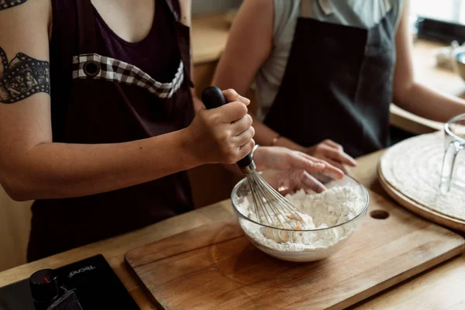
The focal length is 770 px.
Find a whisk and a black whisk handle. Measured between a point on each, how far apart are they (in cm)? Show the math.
Whisk: at (259, 187), depth ≈ 126.5 cm
Black whisk handle: at (218, 101), depth ≈ 114.3 cm
Difference in the image plane ≈ 14.6 cm
Depth difference = 126.5 - 114.3 = 12.2 cm
Total distance = sqrt(difference in the image plane^2 + depth difference^2) = sqrt(14.6^2 + 12.2^2) = 19.0 cm
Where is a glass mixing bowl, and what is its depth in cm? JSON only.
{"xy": [310, 235], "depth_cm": 120.1}
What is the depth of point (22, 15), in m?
1.136
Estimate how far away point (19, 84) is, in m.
1.152
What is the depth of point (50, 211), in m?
1.375
